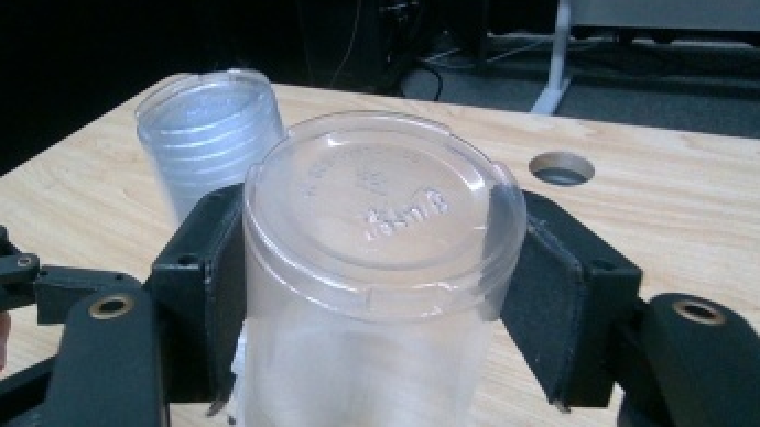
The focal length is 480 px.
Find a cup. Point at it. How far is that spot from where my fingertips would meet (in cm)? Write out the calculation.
Where the fingertips would meet: at (360, 227), depth ≈ 11.2 cm
Cup: at (208, 119), depth ≈ 15.6 cm
Ahead = object depth − fingertip depth = 15.6 − 11.2 = 4.4 cm
Right of the fingertips ≈ -4.6 cm
Down from the fingertips ≈ -3.3 cm
Straight-line distance = √(ahead² + right² + down²) = √(4.4² + (-4.6)² + (-3.3)²) = 7.2 cm
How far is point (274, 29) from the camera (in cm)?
177.3
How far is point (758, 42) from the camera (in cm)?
165.6
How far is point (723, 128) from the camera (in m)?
1.379
